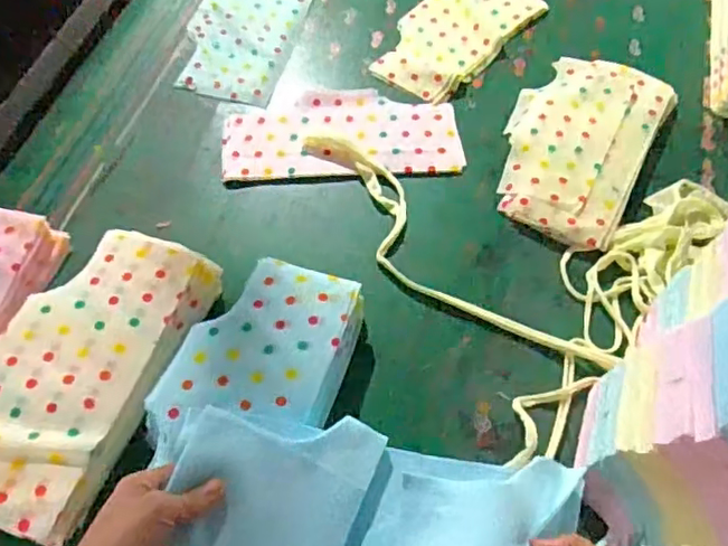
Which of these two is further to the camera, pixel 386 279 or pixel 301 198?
pixel 301 198

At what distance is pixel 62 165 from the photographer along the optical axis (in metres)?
0.83

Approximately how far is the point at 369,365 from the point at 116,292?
0.26 meters

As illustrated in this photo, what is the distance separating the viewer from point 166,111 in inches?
34.09

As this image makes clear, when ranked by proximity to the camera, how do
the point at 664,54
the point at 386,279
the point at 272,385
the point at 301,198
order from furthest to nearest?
the point at 664,54 → the point at 301,198 → the point at 386,279 → the point at 272,385

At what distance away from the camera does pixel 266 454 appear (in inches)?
21.78

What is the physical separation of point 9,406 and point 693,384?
1.794ft

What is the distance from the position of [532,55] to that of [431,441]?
0.57m

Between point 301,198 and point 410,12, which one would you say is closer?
point 301,198

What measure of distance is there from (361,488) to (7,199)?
566mm

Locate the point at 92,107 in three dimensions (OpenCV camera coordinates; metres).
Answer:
(-0.361, -0.219, 0.881)

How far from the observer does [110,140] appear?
33.26 inches

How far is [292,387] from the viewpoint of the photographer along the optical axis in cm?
60.4

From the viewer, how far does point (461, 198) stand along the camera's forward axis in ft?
2.57

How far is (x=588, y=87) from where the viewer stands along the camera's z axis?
0.85 metres

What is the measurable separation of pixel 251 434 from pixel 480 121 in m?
0.50

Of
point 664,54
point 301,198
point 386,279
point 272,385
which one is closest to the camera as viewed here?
point 272,385

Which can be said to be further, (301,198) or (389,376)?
(301,198)

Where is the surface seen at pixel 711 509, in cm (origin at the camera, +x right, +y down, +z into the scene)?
(22.3, 15.2, 42.5)

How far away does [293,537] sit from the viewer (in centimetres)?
54.6

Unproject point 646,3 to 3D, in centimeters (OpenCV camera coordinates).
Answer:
(41.9, -39.8, 98.2)

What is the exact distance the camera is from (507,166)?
0.80 meters

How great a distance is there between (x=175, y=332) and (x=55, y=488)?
166 mm
